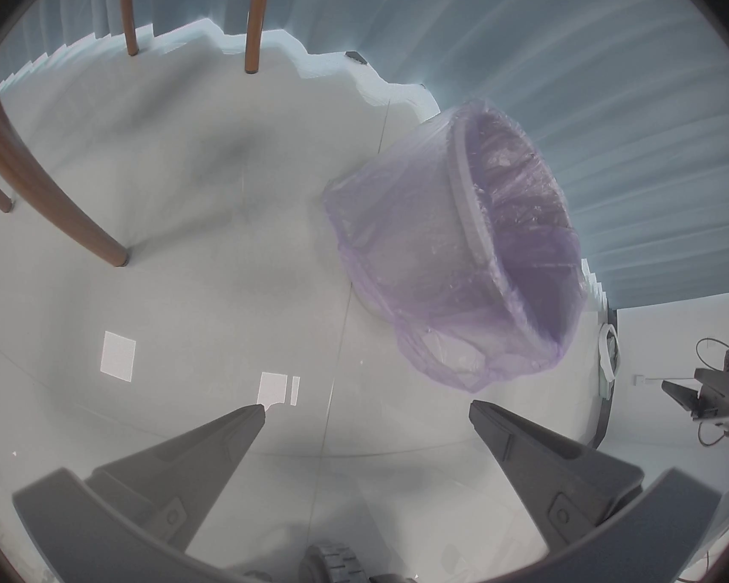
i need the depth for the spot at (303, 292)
33.5 cm.
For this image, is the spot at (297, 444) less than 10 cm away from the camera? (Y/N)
N.
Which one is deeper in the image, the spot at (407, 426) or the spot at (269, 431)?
The spot at (407, 426).
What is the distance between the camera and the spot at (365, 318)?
36.7 cm.
